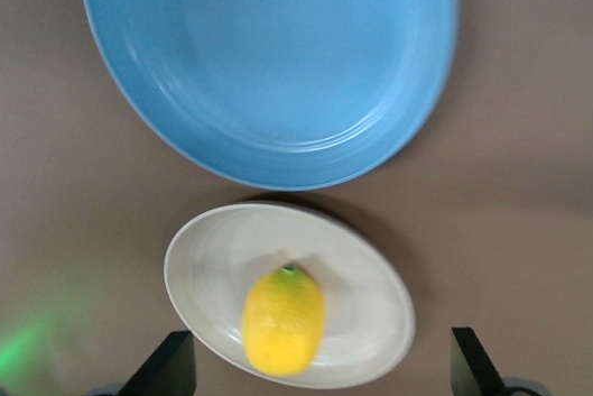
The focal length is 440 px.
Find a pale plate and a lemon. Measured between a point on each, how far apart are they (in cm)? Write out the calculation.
Pale plate: at (229, 247), depth ≈ 33.4 cm
Lemon: at (284, 312), depth ≈ 30.1 cm
Offset in the image plane ≈ 6.2 cm
Depth offset = 33.4 − 30.1 = 3.3 cm
Distance = √(offset in the image plane² + depth offset²) = √(6.2² + 3.3²) = 7.0 cm
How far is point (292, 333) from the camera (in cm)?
30.0
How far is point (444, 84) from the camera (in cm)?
24.6
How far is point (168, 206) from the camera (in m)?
0.336
